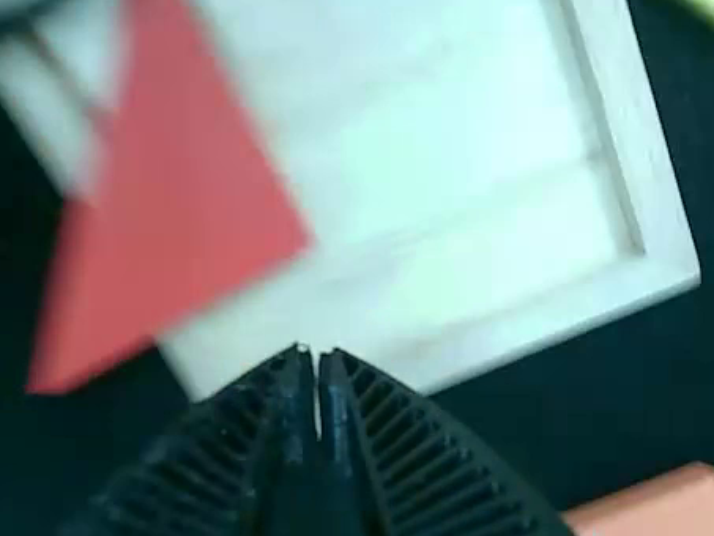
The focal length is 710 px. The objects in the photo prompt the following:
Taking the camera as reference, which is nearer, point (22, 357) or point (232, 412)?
point (232, 412)

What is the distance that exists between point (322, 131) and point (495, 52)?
0.042 meters

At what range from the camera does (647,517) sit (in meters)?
0.192

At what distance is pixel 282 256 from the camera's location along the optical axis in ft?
0.538

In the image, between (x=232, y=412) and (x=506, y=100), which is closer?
(x=232, y=412)

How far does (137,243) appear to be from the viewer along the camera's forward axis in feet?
0.524

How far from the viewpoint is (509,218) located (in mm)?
169

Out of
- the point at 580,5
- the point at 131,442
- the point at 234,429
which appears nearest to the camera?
the point at 234,429

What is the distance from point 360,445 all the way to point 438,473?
0.51 inches

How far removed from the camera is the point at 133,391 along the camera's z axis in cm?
17.4

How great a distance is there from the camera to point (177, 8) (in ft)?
0.498

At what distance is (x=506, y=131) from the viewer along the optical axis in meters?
0.164

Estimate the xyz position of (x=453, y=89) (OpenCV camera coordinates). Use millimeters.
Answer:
(22, -40, 161)

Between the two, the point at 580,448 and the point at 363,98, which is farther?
the point at 580,448

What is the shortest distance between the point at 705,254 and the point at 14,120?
0.539 ft

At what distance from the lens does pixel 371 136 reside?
6.37 inches

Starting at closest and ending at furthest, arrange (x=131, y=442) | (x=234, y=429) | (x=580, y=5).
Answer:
1. (x=234, y=429)
2. (x=580, y=5)
3. (x=131, y=442)

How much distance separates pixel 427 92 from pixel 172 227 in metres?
0.065

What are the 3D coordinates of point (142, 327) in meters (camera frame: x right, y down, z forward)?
(-0.049, 0.014, 0.164)

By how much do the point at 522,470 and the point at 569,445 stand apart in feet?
0.046

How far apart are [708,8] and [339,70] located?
3.29 inches

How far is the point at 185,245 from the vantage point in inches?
6.32

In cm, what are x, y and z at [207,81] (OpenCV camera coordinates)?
(-3.2, -4.0, 15.5)
